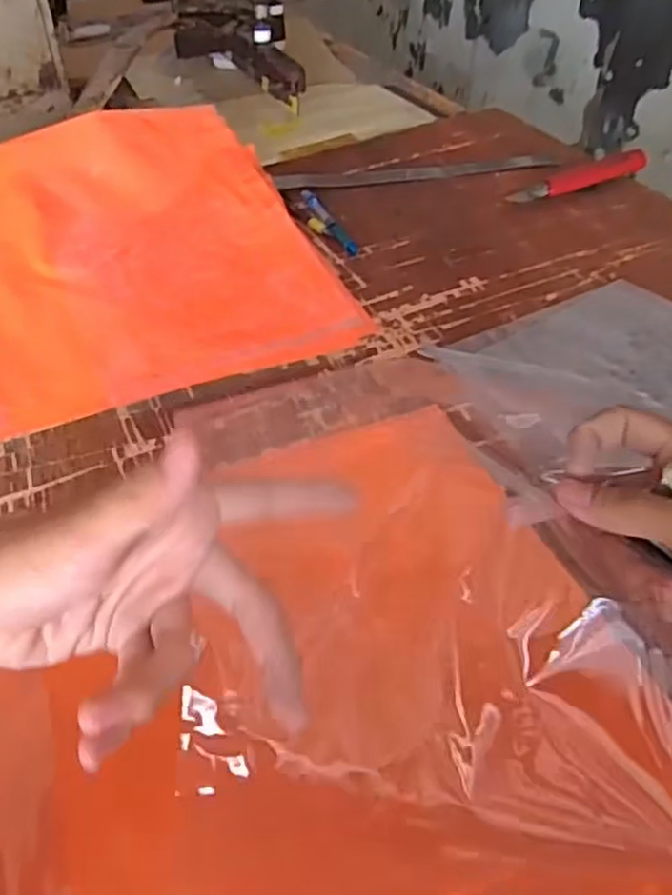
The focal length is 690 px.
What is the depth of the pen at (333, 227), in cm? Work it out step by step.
Opposite edges: (301, 192), (354, 256)
Actual size parallel to the image plane: about 8.5 cm
Apparent size = sqrt((354 - 301)^2 + (256 - 192)^2) = 83 px
Distance = focal length * actual size / apparent size = 690 * 8.5 / 83 = 70.7 cm
